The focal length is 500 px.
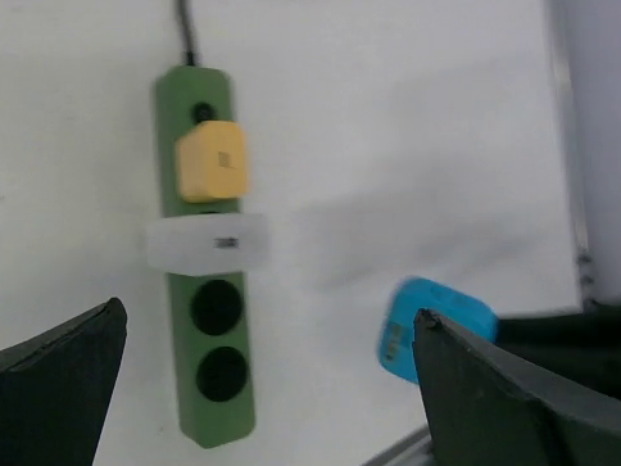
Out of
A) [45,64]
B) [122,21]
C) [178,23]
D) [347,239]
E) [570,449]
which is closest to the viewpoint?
[570,449]

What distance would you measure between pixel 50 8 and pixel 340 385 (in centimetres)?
34.4

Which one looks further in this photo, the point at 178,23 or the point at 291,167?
the point at 291,167

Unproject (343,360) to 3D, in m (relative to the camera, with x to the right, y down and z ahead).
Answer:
(0.028, 0.108, 0.424)

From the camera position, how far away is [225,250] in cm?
26.7

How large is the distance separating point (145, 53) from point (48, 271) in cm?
15.4

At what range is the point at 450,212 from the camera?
1.665 feet

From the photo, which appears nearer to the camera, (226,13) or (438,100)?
(226,13)

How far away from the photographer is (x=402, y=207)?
468 millimetres

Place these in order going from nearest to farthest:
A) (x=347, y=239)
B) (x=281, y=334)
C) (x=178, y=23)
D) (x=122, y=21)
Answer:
(x=122, y=21) → (x=178, y=23) → (x=281, y=334) → (x=347, y=239)

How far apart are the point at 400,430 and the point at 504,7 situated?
45.9 centimetres

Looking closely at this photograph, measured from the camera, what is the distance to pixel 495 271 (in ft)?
1.807

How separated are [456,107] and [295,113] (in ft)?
0.645

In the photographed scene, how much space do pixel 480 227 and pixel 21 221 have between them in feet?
1.403

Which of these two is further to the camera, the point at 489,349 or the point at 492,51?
the point at 492,51

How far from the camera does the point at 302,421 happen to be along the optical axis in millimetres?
399

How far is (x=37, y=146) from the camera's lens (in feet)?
0.958

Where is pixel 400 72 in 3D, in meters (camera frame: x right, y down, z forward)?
(0.082, -0.146, 0.470)

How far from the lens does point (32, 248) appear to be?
0.289m

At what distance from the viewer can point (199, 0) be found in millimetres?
355

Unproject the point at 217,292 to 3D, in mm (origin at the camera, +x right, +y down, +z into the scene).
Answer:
(-61, 39, 326)

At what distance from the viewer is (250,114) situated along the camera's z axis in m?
0.376

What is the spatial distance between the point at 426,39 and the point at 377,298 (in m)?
0.251
